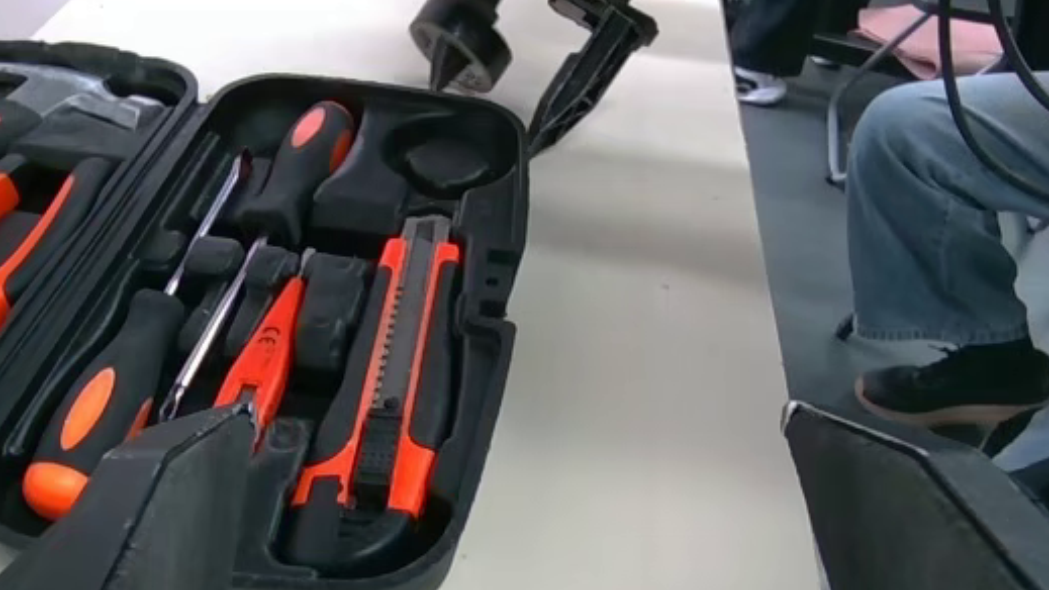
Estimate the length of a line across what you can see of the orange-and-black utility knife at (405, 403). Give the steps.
Actual size ~ 3.5 cm
Edge pixels: (343, 381), (448, 419)
Size in the image = sqrt((448 - 343)**2 + (419 - 381)**2) = 112 px
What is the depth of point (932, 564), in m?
0.073
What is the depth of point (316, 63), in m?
0.393
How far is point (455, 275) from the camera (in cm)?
28.5
